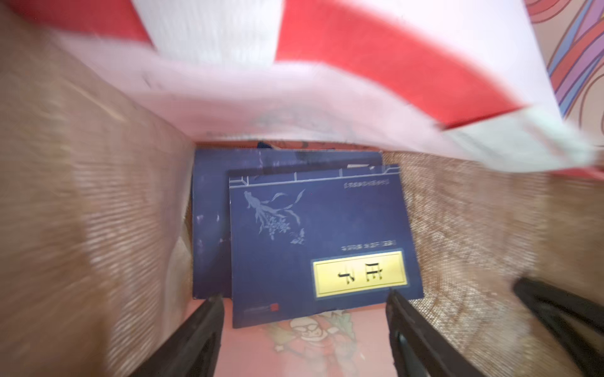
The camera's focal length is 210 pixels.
(1) Give the true size of the yellow label along its longest axis. Give it in inches. Roughly is fine.
Solution: Estimated 4 in.
